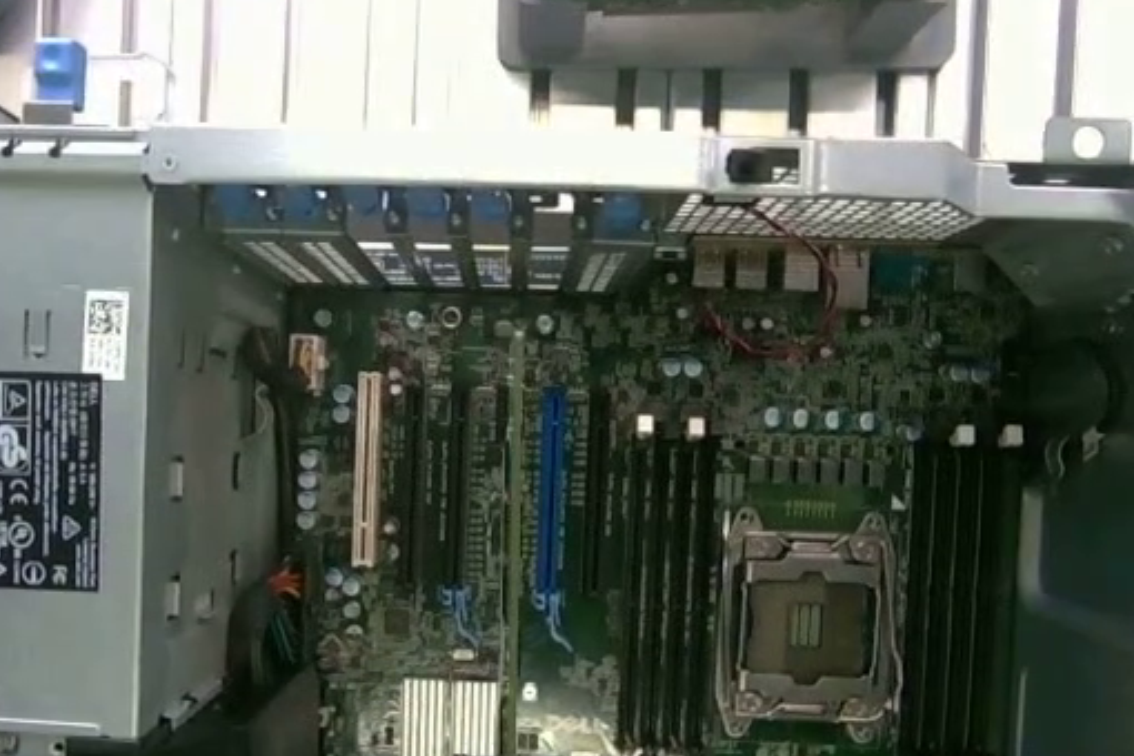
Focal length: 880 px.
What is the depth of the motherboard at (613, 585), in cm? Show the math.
Real size: about 30.9 cm
Edge pixels: (307, 574), (1007, 600)
Size in pixels = sqrt((1007 - 307)^2 + (600 - 574)^2) = 700 px
Depth = focal length * real size / size in pixels = 880 * 30.9 / 700 = 38.8 cm
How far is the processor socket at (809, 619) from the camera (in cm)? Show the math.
Real size: about 8.2 cm
Edge pixels: (804, 718), (814, 534)
Size in pixels = sqrt((814 - 804)^2 + (718 - 534)^2) = 184 px
Depth = focal length * real size / size in pixels = 880 * 8.2 / 184 = 39.2 cm
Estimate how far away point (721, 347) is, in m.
0.387
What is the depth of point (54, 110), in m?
0.255
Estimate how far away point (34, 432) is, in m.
0.256
